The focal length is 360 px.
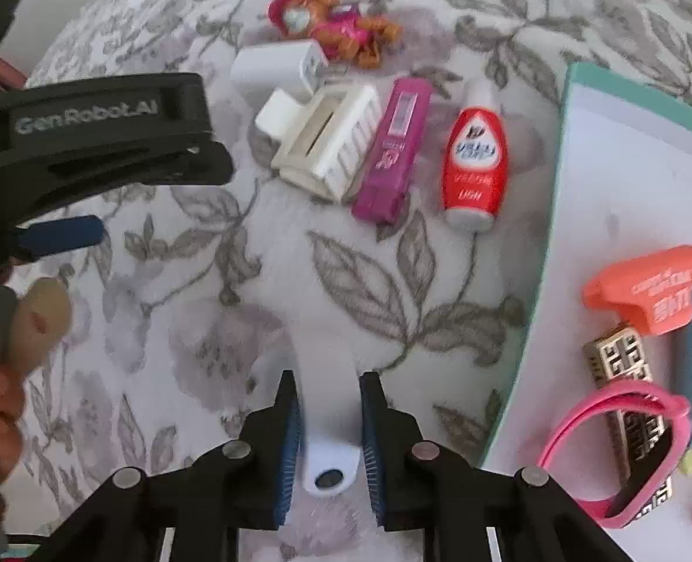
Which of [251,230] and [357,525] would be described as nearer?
[357,525]

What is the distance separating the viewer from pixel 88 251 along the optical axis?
0.22m

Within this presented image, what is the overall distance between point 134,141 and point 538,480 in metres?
0.12

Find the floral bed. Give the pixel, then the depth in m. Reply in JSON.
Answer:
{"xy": [202, 343], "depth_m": 0.174}

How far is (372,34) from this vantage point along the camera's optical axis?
172 millimetres

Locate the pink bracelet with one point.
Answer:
(614,448)

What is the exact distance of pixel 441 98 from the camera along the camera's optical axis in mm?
166

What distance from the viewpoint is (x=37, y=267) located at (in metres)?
0.24

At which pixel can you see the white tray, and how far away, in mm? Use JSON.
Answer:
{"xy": [614, 178], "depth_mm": 130}

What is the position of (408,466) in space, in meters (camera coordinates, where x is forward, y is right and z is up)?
(0.074, 0.015, -0.042)

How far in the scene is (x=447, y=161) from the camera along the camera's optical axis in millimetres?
143

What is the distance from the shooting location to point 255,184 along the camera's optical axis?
185 millimetres

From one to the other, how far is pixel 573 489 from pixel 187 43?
393mm

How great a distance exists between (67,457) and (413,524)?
10.54 inches

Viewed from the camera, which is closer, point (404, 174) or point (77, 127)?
point (77, 127)

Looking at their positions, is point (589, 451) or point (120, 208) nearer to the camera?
point (589, 451)

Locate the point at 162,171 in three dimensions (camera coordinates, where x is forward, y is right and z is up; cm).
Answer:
(10.1, -5.8, 3.5)

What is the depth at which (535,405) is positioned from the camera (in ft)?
0.41

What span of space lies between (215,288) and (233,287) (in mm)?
12

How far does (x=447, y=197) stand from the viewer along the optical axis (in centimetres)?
13.8
